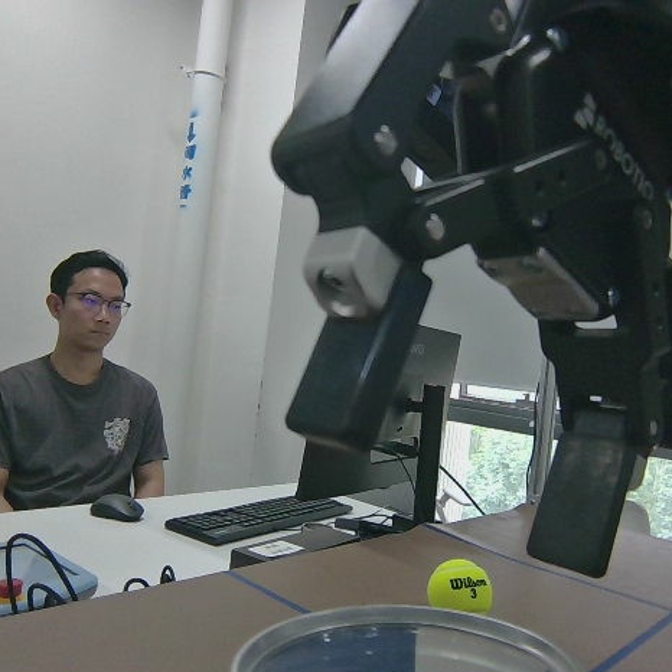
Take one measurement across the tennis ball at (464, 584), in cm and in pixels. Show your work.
Real size ≈ 6.6 cm
Edge pixels: (428, 579), (491, 589)
Size in the image = √((491 - 428)² + (589 - 579)²) = 64 px
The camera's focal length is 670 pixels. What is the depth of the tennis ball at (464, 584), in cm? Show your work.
Depth = focal length × real size / size in the image = 670 × 6.6 / 64 = 69.1 cm
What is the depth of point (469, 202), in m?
0.14
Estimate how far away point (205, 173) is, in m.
2.51
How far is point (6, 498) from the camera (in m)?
1.55
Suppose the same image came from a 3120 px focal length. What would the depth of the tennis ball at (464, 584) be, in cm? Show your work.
Depth = focal length × real size / size in the image = 3120 × 6.6 / 64 = 321.8 cm
